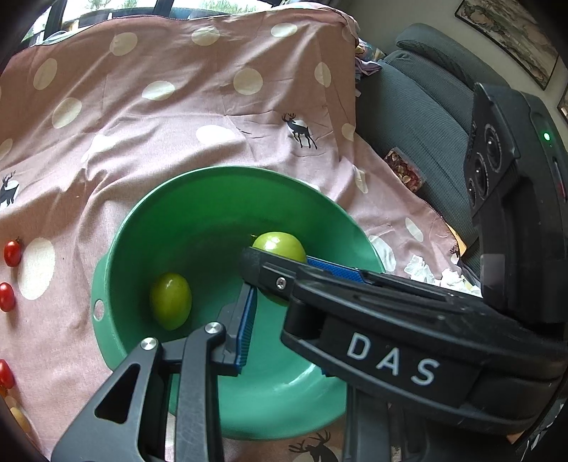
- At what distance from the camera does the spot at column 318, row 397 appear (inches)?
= 4.9
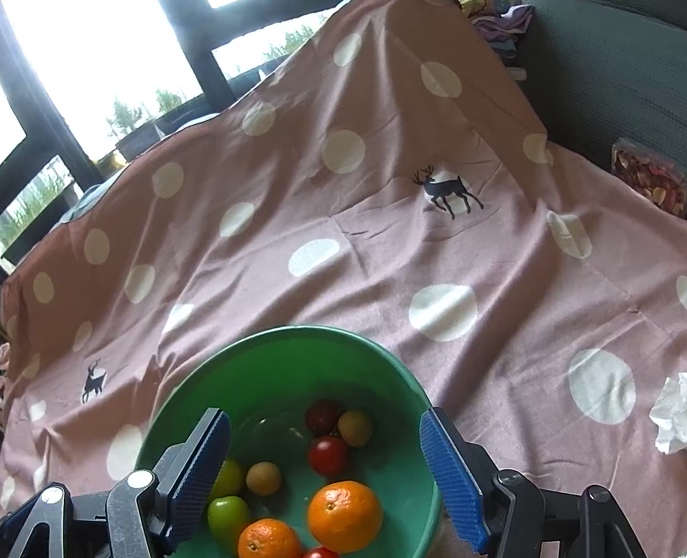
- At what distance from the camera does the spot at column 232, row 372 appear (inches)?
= 9.2
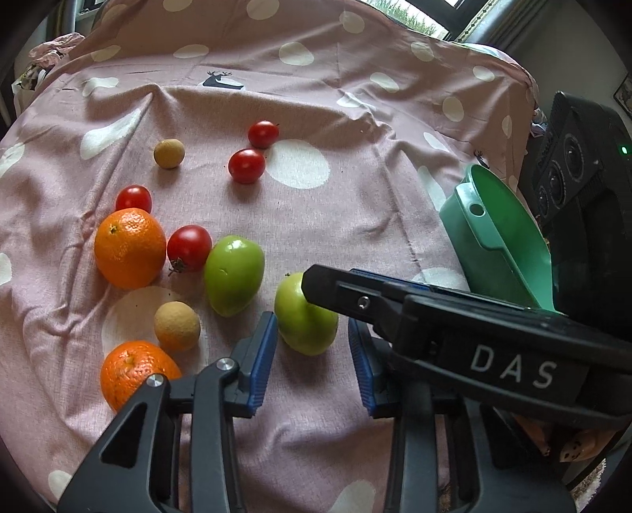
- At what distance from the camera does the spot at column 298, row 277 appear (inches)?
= 5.1
